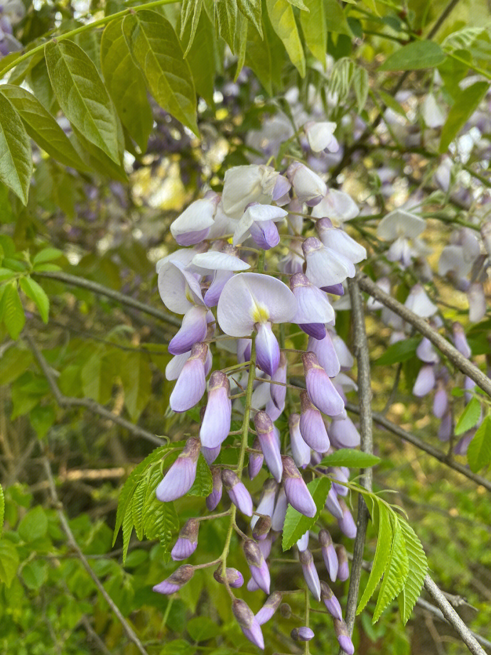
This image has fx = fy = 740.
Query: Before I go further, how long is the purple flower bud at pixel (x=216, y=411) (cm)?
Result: 2.3 cm
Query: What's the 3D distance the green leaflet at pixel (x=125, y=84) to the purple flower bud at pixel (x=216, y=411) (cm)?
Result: 15.2 cm
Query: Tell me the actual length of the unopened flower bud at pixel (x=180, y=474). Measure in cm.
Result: 2.1 cm
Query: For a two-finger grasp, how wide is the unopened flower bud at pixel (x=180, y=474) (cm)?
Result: 0.8 cm
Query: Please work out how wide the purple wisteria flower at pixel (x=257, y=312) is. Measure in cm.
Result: 2.4 cm
